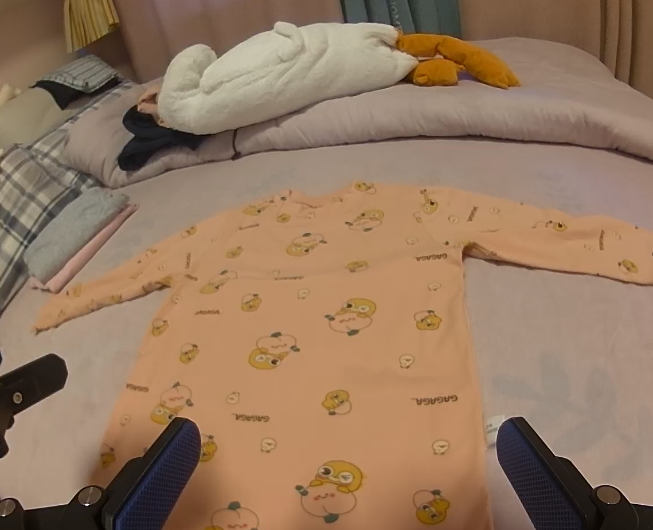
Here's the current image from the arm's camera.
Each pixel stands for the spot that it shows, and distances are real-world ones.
What is the direct line distance between pixel (147, 149) and pixel (118, 234)? Roughly is fine. -> Approx. 248 mm
Please tell me the depth of pixel (362, 314) as seen from the camera. Roughly is fine. -> Approx. 328 mm
Distance of pixel (129, 281) from the lens? Roughly is fine. -> Approx. 459 mm
What is the Euclidean distance between pixel (293, 523) and pixel (253, 423)? Roughly is fine. -> Approx. 92 mm
How far back from the lens is pixel (147, 149)? Roughly is fine. -> Approx. 747 mm
Distance from camera to pixel (379, 59): does it exceed 1500 mm? Write 1 for yes and 0 for no. -> 0
Depth estimate for pixel (293, 523), please. Roughly is fine. -> Approx. 196 mm
Find the depth of pixel (253, 423). Roughly is fine. -> Approx. 265 mm
